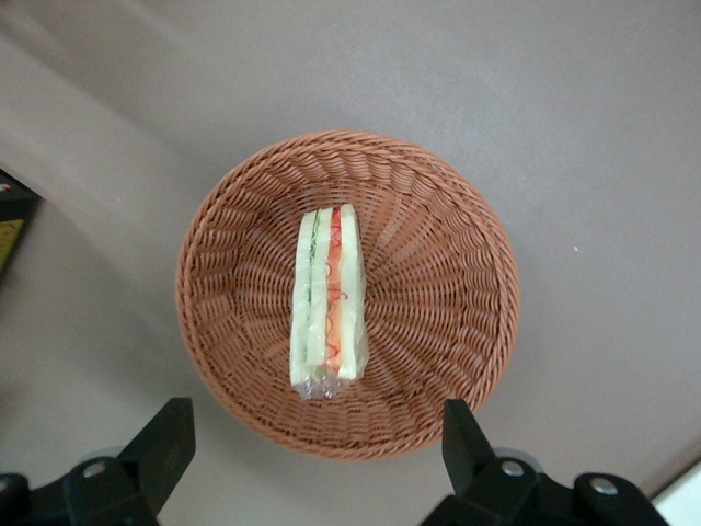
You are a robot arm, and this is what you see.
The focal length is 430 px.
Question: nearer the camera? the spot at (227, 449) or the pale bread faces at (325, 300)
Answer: the pale bread faces at (325, 300)

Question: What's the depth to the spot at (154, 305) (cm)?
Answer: 43.7 centimeters

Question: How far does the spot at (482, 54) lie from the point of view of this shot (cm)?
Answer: 35.4 centimeters

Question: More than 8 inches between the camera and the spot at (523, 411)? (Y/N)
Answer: Y

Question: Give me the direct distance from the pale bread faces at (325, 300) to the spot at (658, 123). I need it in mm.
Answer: 315 millimeters

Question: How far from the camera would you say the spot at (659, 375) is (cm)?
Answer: 40.4 centimeters

